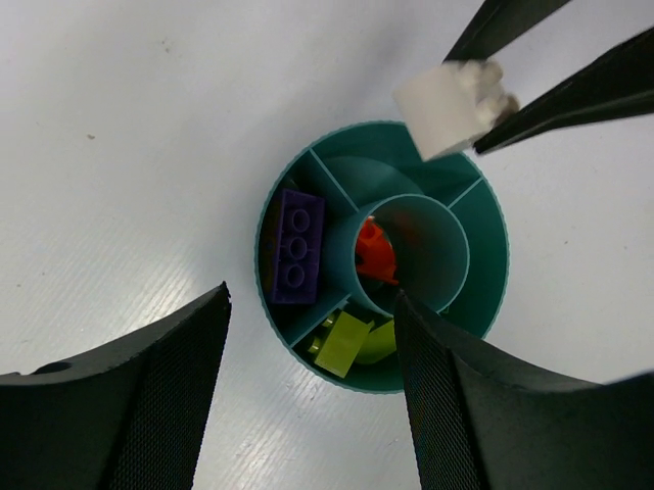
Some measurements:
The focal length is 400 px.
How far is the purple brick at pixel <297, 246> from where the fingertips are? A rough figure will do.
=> The fingertips are 0.09 meters from the purple brick at pixel <297, 246>.
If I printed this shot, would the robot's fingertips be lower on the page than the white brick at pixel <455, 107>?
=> Yes.
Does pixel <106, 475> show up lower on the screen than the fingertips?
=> Yes.
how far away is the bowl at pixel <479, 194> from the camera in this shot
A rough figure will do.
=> That's 0.24 meters.
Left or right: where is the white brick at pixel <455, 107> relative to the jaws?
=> I'd say right.
